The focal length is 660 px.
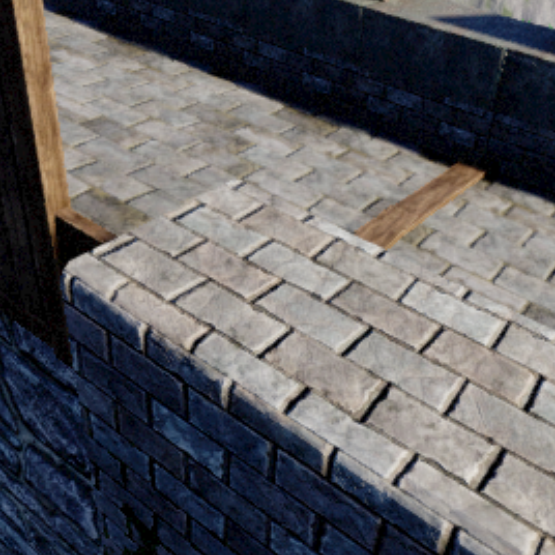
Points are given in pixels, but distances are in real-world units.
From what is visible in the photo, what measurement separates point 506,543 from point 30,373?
3.54 metres

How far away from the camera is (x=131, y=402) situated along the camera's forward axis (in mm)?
2608

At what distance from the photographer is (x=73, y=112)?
19.5 feet

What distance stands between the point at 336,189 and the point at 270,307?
2894 millimetres

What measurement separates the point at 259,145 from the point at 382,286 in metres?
3.37

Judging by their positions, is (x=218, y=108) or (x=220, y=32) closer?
(x=218, y=108)

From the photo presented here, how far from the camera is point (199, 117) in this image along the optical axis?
19.9 ft

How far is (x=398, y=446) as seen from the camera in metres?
1.91

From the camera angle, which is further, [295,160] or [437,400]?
[295,160]

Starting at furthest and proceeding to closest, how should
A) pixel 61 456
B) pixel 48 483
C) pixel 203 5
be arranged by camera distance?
pixel 203 5 → pixel 48 483 → pixel 61 456

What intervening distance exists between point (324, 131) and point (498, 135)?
1.56m

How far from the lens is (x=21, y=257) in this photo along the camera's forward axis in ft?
12.1

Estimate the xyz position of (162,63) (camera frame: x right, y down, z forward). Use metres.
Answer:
(-1.18, -2.26, 7.01)

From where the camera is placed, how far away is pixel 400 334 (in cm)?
229

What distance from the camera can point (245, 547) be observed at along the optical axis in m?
2.54

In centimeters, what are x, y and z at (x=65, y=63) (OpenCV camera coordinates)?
(-210, -217, 680)

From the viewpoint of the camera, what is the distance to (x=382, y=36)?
560cm

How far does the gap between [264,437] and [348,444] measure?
316mm

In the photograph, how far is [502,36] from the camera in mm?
5208

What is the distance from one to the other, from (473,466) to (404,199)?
3.34m

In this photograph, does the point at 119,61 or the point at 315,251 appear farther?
the point at 119,61

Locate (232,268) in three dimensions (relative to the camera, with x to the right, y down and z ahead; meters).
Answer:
(-0.16, -0.04, 2.54)

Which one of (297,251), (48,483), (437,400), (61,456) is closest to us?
(437,400)
